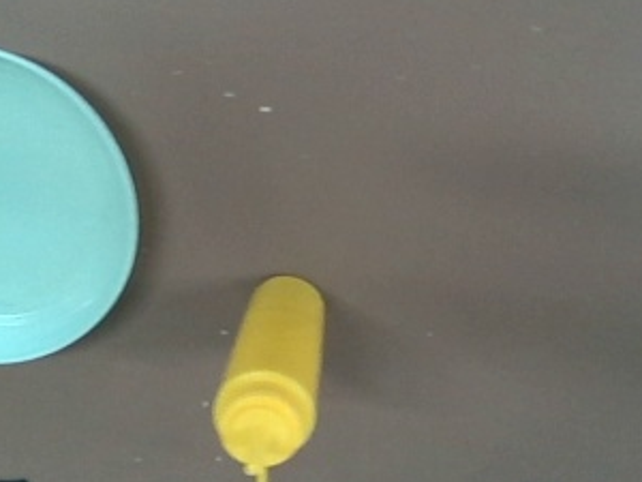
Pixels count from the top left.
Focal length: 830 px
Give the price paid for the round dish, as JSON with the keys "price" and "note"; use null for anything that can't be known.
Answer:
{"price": null, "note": "The photo doesn't show what the dish cost, so I can't tell."}
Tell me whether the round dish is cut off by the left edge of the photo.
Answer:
Yes, it is cut off.
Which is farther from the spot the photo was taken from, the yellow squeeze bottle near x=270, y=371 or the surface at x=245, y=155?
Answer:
surface at x=245, y=155
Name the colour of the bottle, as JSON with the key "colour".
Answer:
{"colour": "yellow"}
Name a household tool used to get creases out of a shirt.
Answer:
A clothes iron.
